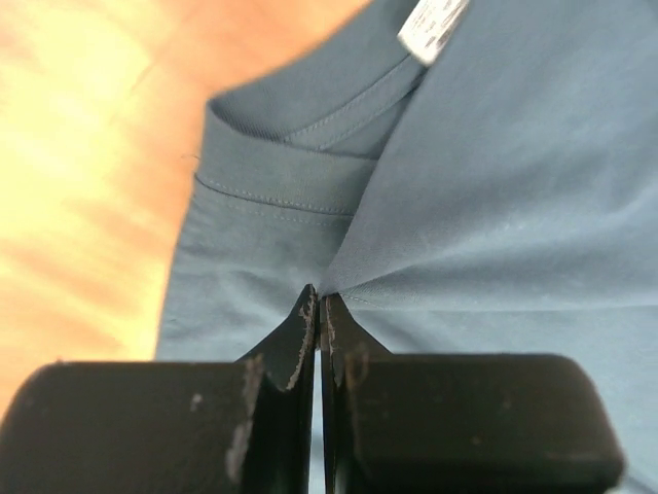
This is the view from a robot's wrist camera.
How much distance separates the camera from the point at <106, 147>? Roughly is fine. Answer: 15 centimeters
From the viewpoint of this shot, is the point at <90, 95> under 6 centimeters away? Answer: No
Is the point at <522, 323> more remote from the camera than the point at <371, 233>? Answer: Yes
